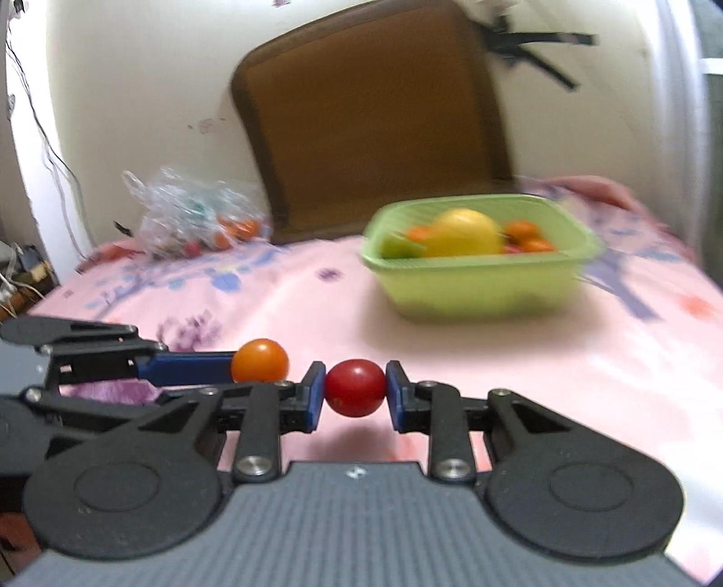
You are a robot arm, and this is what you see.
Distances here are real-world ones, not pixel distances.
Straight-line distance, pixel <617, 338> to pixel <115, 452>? 26.2cm
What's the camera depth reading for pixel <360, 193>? 49.9cm
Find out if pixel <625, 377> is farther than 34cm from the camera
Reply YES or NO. NO
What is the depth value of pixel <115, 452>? 5.1cm
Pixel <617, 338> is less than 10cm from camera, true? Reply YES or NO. NO
